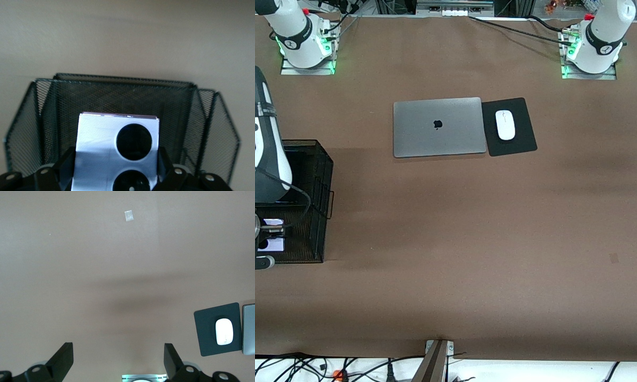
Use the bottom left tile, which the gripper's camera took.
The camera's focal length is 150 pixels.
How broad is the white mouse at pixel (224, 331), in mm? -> 60
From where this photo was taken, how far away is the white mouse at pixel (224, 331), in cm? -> 56.8
